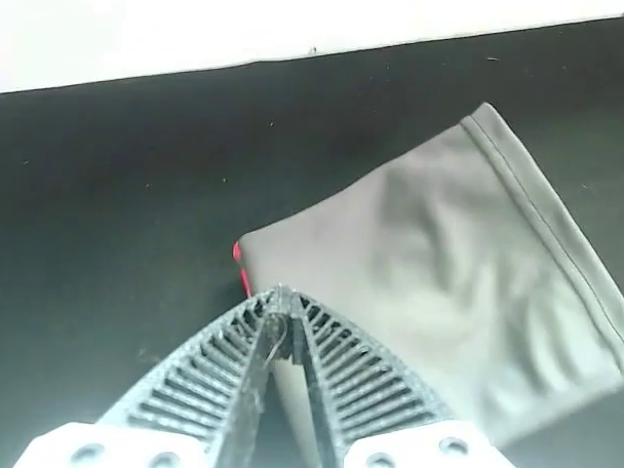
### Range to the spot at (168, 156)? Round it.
15in.

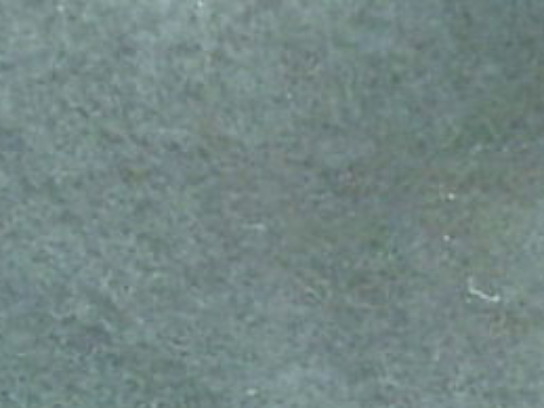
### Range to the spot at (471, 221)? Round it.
6in.

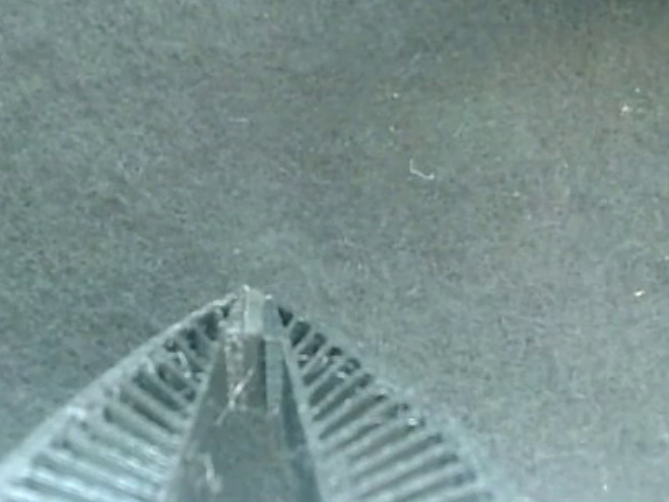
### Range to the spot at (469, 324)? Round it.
6in.

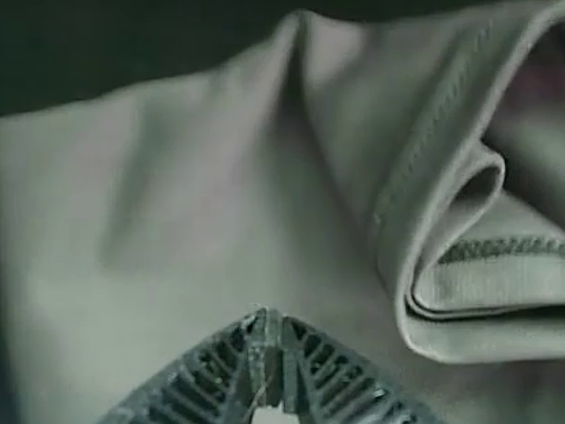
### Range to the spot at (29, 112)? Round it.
9in.

